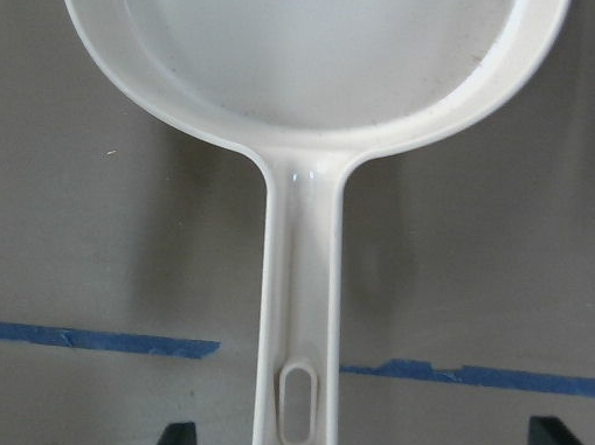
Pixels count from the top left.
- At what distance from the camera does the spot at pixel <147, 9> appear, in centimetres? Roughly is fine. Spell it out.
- twenty-five centimetres
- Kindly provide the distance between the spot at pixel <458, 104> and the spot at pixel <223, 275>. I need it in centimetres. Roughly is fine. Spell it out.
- thirteen centimetres
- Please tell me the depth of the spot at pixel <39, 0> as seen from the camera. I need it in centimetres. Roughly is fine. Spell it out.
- twenty-five centimetres
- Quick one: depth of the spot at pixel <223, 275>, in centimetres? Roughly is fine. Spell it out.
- twenty-five centimetres
